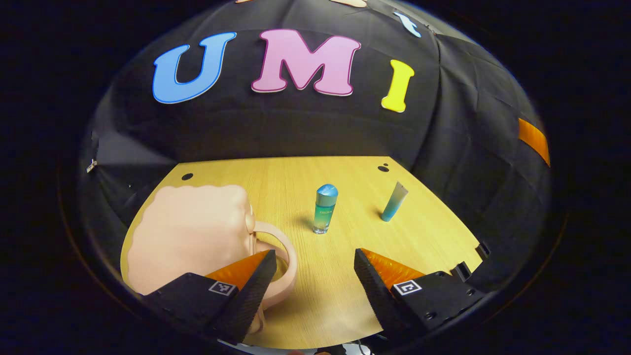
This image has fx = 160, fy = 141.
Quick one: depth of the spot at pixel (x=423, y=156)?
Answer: roughly 0.831 meters
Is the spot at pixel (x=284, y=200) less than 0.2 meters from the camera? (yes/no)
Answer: no
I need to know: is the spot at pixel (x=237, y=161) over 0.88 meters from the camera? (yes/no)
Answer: no
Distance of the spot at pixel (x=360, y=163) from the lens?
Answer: roughly 0.703 meters
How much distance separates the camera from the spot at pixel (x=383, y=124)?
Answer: roughly 0.646 meters
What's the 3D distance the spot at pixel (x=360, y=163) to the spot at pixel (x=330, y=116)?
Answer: roughly 0.273 meters
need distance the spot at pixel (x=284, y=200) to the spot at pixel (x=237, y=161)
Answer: roughly 0.329 meters
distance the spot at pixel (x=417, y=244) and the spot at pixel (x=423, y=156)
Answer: roughly 0.731 meters
